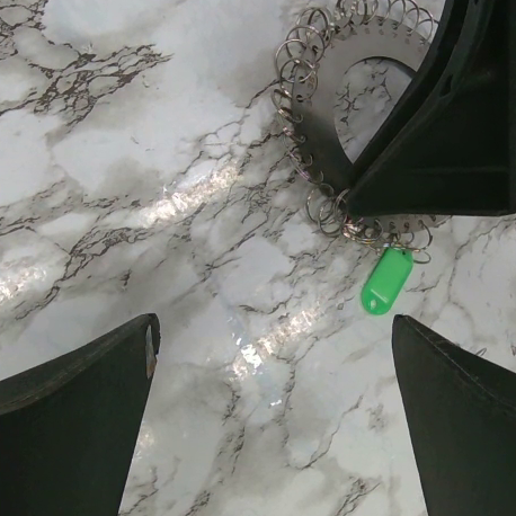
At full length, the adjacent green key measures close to 0.044 metres.
